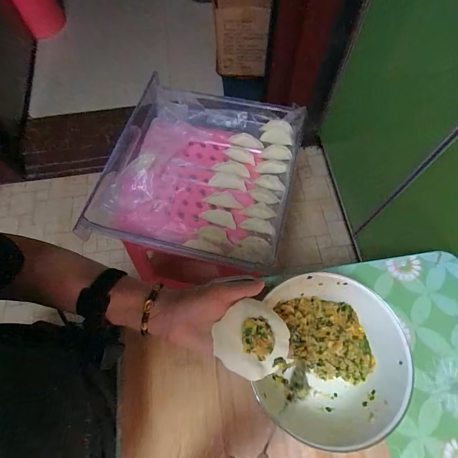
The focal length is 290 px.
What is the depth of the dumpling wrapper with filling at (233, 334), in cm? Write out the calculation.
Edges: (223, 315), (277, 369)
Physical size ≈ 8.9 cm
Size in the image = √((277 - 223)² + (369 - 315)²) = 76 px
Distance from the camera = focal length · physical size / size in the image = 290 · 8.9 / 76 = 34.0 cm
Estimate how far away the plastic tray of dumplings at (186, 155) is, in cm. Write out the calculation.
Edges: (107, 159), (287, 200)
Physical size ≈ 38.7 cm
Size in the image = √((287 - 107)² + (200 - 159)²) = 185 px
Distance from the camera = focal length · physical size / size in the image = 290 · 38.7 / 185 = 60.7 cm
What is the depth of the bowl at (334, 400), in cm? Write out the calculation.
Edges: (331, 272), (331, 452)
Physical size ≈ 24.7 cm
Size in the image = 452 - 272 = 180 px
Distance from the camera = focal length · physical size / size in the image = 290 · 24.7 / 180 = 39.8 cm
